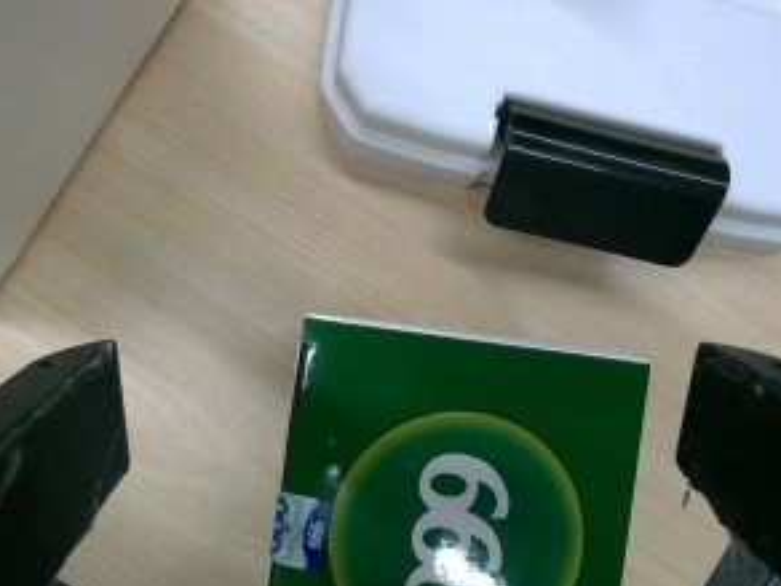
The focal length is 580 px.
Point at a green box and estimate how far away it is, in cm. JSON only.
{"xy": [464, 453], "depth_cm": 12.2}
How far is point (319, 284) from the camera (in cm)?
19.8
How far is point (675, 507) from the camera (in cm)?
20.1
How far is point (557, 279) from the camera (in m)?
0.200
